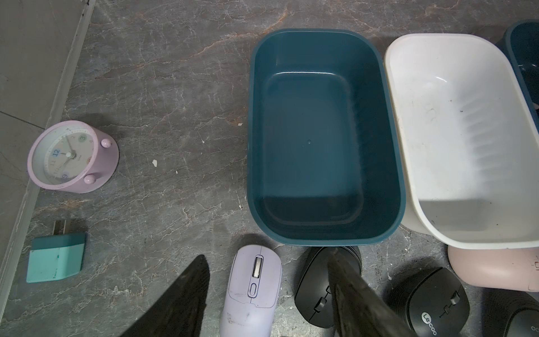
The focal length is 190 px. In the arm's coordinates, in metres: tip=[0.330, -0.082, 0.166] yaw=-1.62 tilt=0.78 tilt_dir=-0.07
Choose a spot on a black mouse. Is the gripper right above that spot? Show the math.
Black mouse: pixel (316, 294)
Going straight down, the gripper lands at: (267, 242)
Offset right in the picture ≈ 0.054 m
Offset up in the picture ≈ -0.048 m
Picture right, in the arm's axes = (cos(yaw), sin(yaw)) = (cos(-1.62), sin(-1.62)) = (-0.049, -0.999)
Picture up, in the arm's axes = (-sin(yaw), cos(yaw)) = (0.999, -0.049)
Move = offset right · picture right + offset up · picture up = 0.054 · (-0.049, -0.999) + (-0.048) · (0.999, -0.049) = (-0.051, -0.052) m
Target = tip + move = (0.330, -0.082) + (-0.051, -0.052) = (0.279, -0.134) m
Distance to move = √((-0.051)² + (-0.052)²) = 0.073 m
Lined up (within 0.02 m)? 0.073 ≥ 0.02, so no
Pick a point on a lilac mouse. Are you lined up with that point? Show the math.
Lilac mouse: pixel (252, 291)
Going straight down, the gripper lands at: (267, 242)
Offset right in the picture ≈ -0.016 m
Offset up in the picture ≈ -0.043 m
Picture right, in the arm's axes = (cos(yaw), sin(yaw)) = (cos(-1.62), sin(-1.62)) = (-0.049, -0.999)
Picture up, in the arm's axes = (-sin(yaw), cos(yaw)) = (0.999, -0.049)
Move = offset right · picture right + offset up · picture up = -0.016 · (-0.049, -0.999) + (-0.043) · (0.999, -0.049) = (-0.042, 0.018) m
Target = tip + move = (0.330, -0.082) + (-0.042, 0.018) = (0.288, -0.064) m
Distance to move = √((-0.042)² + 0.018²) = 0.046 m
Lined up (within 0.02 m)? 0.046 ≥ 0.02, so no
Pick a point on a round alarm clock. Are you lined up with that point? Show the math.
Round alarm clock: pixel (69, 157)
Going straight down, the gripper lands at: (267, 242)
Offset right in the picture ≈ -0.252 m
Offset up in the picture ≈ 0.097 m
Picture right, in the arm's axes = (cos(yaw), sin(yaw)) = (cos(-1.62), sin(-1.62)) = (-0.049, -0.999)
Picture up, in the arm's axes = (-sin(yaw), cos(yaw)) = (0.999, -0.049)
Move = offset right · picture right + offset up · picture up = -0.252 · (-0.049, -0.999) + 0.097 · (0.999, -0.049) = (0.109, 0.247) m
Target = tip + move = (0.330, -0.082) + (0.109, 0.247) = (0.439, 0.165) m
Distance to move = √(0.109² + 0.247²) = 0.270 m
Lined up (within 0.02 m)? 0.270 ≥ 0.02, so no
